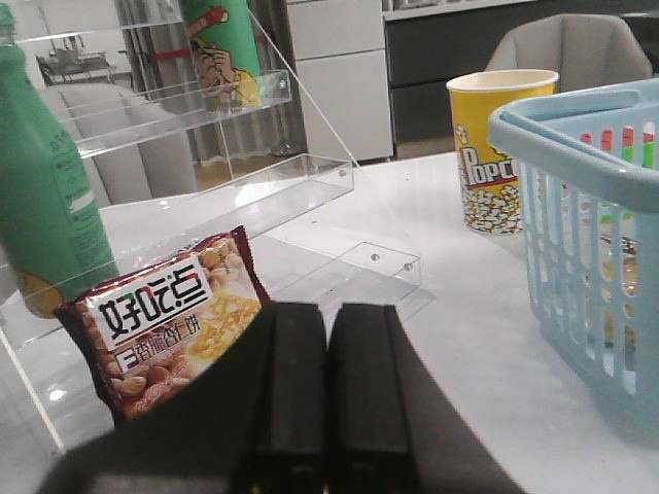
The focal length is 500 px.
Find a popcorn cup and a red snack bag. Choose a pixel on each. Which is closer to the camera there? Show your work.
Popcorn cup: at (488, 174), depth ≈ 58.2 cm
Red snack bag: at (147, 329), depth ≈ 34.2 cm
Depths: 34.2 < 58.2
Closer: red snack bag
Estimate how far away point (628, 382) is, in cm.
32.4
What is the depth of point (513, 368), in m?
0.399
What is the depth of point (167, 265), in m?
0.358
